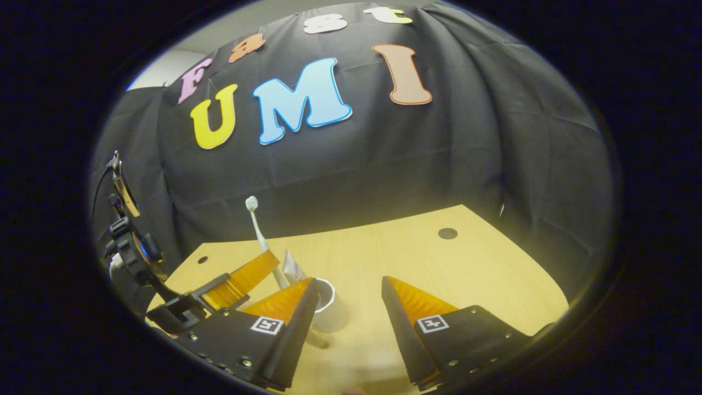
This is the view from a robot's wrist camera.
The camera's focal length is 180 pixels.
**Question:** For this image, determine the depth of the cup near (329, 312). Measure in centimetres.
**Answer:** 19.3 cm.

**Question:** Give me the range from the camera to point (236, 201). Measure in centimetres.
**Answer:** 62.6 cm.

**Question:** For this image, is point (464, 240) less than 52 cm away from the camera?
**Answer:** Yes.

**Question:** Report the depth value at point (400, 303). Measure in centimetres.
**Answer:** 9.5 cm.

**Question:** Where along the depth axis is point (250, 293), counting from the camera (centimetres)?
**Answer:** 31.0 cm.

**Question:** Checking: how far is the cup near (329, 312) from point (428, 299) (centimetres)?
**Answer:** 14.5 cm.

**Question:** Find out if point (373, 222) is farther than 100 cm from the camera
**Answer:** No.

